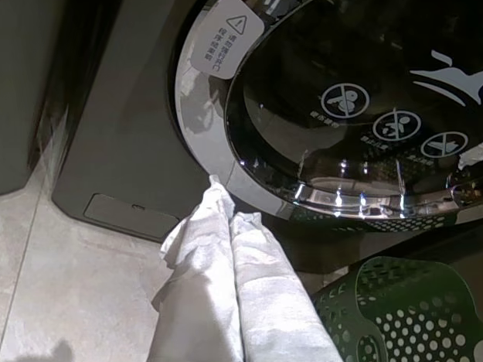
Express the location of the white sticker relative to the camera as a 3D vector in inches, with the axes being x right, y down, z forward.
[2.0, -8.8, 20.2]
